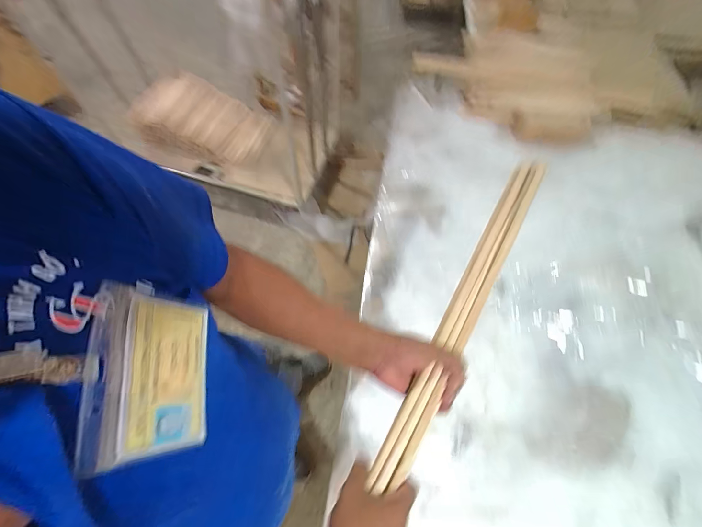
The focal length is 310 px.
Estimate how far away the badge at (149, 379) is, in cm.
19.7
